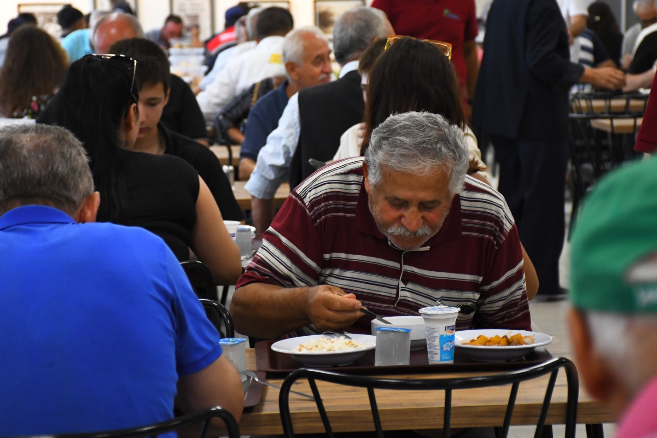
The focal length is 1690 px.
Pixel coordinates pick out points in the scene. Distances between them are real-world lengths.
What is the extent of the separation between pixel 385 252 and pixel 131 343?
1487 millimetres

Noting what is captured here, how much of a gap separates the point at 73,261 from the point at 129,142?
239 centimetres

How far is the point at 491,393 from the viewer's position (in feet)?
11.1

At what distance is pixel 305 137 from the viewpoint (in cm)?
722

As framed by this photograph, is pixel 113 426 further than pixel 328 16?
No

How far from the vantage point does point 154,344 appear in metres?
2.88

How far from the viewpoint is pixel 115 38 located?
982 cm

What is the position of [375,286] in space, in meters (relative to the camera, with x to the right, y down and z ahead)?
(0.12, 0.17, 4.23)

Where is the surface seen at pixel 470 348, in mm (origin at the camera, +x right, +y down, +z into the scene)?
(315, 287, 3755)

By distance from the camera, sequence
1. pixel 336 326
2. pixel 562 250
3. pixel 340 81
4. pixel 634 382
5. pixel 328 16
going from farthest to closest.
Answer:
pixel 328 16, pixel 562 250, pixel 340 81, pixel 336 326, pixel 634 382

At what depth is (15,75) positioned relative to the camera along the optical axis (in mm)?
8809

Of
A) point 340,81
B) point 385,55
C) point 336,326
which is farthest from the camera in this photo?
point 340,81

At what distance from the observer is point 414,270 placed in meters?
4.21

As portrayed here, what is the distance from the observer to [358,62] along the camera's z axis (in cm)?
640

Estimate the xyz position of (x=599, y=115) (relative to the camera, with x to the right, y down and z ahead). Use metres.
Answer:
(1.77, -0.67, 11.05)

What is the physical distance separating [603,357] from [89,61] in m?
4.02

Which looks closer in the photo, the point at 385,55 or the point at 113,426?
the point at 113,426

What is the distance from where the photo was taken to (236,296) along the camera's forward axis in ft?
14.1

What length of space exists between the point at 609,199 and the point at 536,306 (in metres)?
8.41

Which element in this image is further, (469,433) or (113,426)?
(469,433)

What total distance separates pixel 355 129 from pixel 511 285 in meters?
1.94

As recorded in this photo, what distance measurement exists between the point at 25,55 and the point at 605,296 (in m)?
8.03

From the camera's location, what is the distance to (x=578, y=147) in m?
13.9
